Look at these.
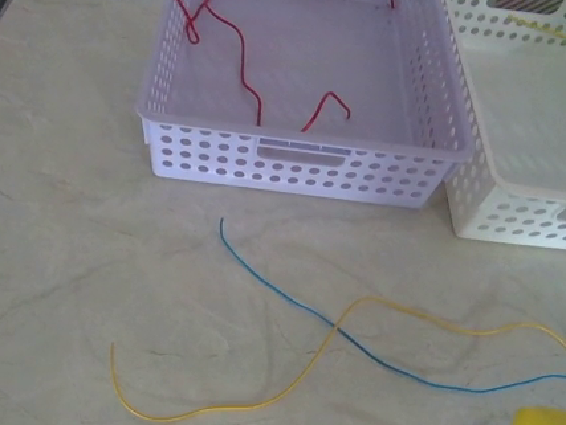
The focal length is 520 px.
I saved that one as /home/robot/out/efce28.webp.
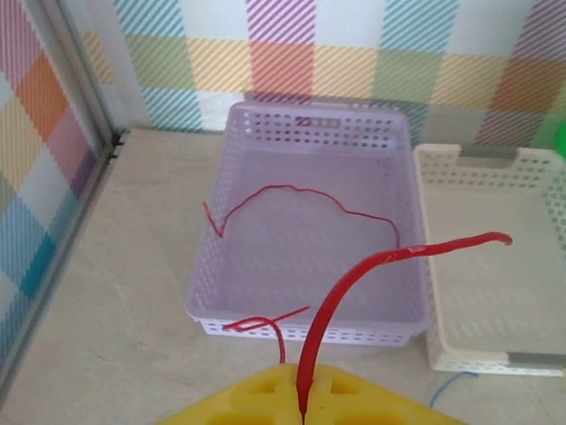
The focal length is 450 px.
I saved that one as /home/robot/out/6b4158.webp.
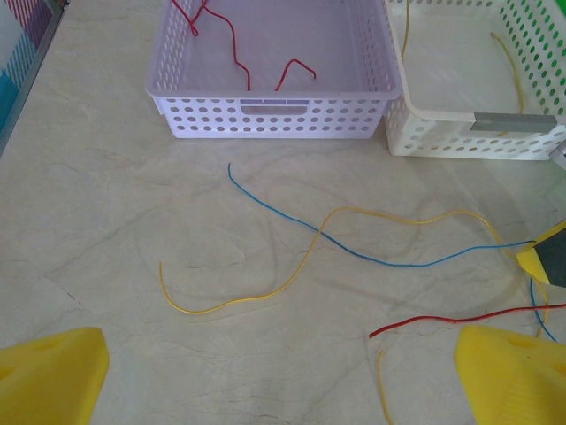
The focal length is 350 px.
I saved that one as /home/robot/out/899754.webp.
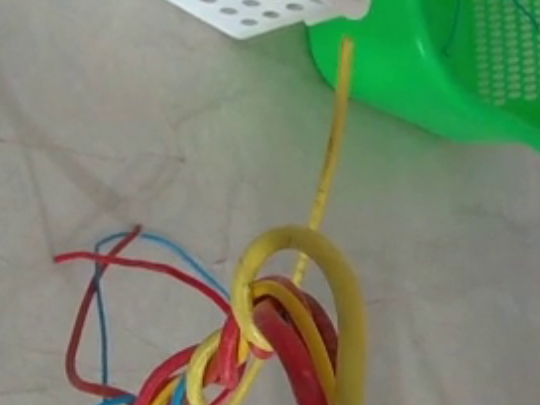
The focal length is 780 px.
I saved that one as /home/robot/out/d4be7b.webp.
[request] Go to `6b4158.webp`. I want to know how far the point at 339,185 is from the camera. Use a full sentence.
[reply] From the lens, the point at 339,185 is about 66.5 cm away.
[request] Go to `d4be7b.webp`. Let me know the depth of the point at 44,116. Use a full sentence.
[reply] From the lens, the point at 44,116 is about 33.7 cm away.
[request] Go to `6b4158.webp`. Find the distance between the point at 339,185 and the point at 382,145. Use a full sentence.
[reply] The 3D distance between the point at 339,185 and the point at 382,145 comes to 9.5 cm.
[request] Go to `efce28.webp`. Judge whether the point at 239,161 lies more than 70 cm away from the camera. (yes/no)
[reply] No.
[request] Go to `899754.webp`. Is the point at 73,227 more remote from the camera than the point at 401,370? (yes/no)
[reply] Yes.
